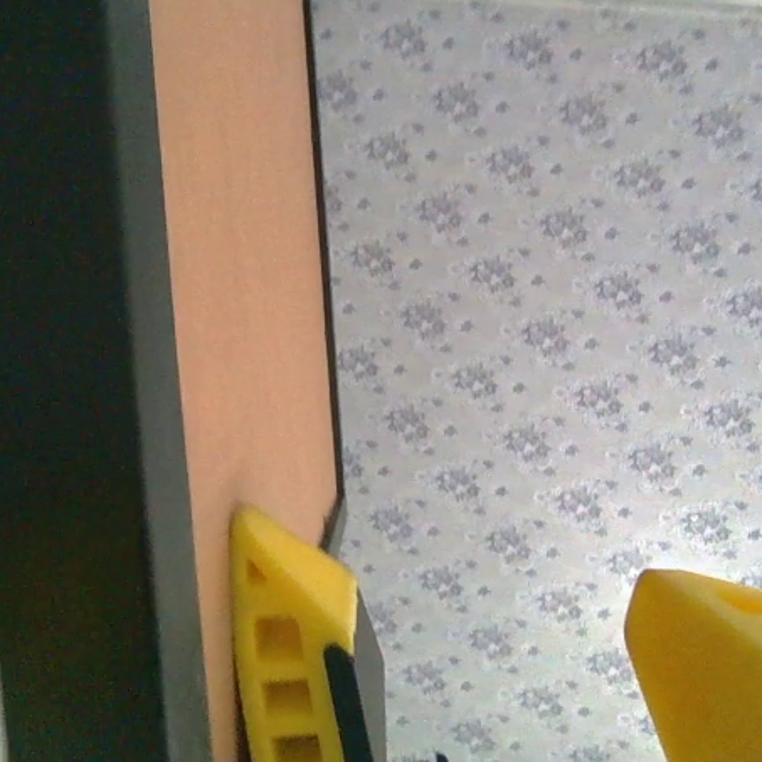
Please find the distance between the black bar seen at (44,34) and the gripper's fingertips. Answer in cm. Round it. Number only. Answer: 8
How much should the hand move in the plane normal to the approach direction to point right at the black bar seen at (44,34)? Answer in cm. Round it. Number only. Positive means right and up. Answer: -3, 7
